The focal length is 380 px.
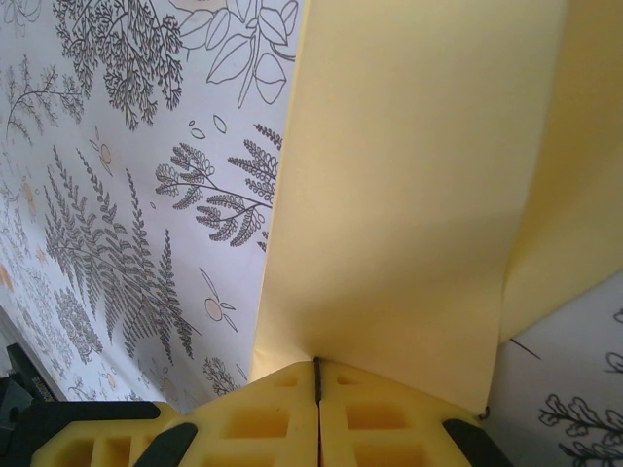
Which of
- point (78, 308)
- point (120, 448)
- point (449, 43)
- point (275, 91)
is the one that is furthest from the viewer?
point (78, 308)

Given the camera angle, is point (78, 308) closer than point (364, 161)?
No

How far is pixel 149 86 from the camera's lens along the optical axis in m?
0.11

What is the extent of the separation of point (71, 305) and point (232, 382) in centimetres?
16.1

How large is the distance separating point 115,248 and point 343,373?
122 millimetres

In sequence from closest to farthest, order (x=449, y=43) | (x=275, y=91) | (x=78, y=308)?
(x=449, y=43) < (x=275, y=91) < (x=78, y=308)

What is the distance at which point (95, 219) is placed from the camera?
16.5cm

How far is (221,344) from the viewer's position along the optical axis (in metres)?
0.12

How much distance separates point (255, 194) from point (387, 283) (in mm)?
39

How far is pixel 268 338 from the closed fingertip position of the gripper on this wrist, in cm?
1.6

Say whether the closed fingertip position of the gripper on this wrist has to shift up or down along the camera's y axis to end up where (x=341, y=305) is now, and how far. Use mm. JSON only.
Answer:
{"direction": "up", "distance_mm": 21}

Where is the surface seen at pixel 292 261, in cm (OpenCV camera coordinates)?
(-0.5, 0.6, 8.5)

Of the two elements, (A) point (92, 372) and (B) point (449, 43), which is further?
(A) point (92, 372)

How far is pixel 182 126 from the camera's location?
0.10 meters

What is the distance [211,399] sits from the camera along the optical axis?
139mm

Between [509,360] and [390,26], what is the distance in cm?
5.8

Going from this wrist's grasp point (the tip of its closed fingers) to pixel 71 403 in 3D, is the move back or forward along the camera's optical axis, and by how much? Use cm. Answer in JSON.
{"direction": "forward", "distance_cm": 2.7}

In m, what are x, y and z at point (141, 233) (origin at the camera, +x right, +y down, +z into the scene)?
(-0.063, 0.000, 0.139)

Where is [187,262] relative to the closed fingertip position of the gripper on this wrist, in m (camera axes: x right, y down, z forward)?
(-0.042, -0.026, 0.029)

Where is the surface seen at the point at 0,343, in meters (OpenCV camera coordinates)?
(-0.396, 0.140, 0.474)

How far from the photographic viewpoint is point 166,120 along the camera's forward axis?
0.11 metres

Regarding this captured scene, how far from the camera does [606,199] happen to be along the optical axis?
0.05 meters

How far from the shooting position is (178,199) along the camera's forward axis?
4.55 inches

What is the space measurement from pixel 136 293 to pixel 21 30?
0.12 m

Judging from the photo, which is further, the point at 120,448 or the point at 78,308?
the point at 78,308

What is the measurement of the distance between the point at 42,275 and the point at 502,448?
0.963 ft

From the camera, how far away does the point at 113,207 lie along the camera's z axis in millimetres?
150
